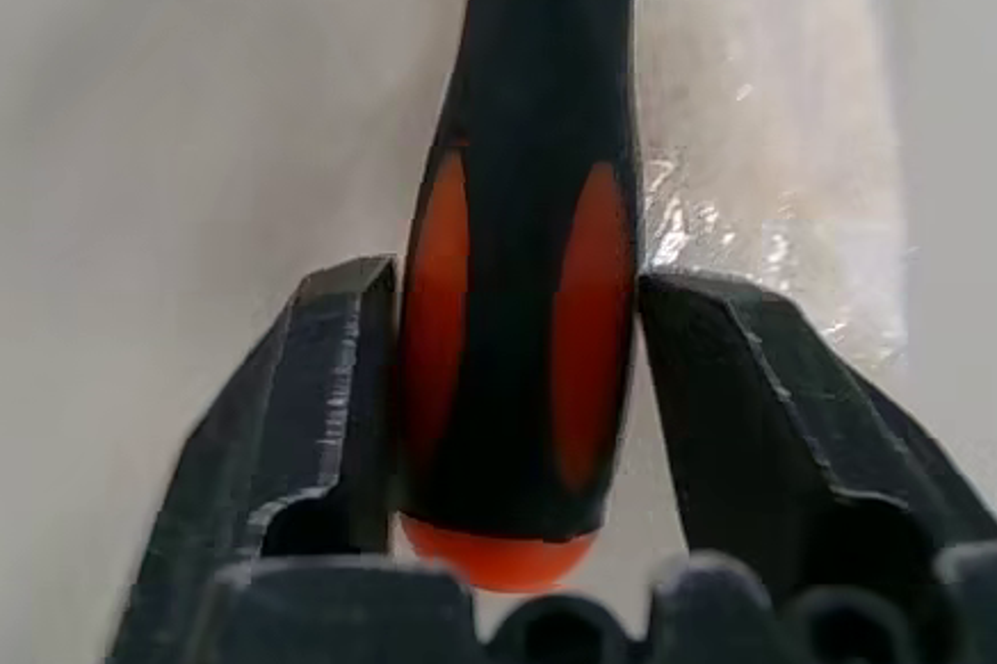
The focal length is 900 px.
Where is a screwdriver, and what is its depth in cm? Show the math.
Location: (523, 233)
Edges: (433, 139), (638, 158)
Size in the image = sqrt((638 - 433)**2 + (158 - 139)**2) = 206 px
Real size ~ 2.2 cm
Depth = focal length * real size / size in the image = 900 * 2.2 / 206 = 9.6 cm
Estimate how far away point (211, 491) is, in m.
0.065
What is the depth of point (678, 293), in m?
0.091
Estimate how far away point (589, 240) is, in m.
0.092
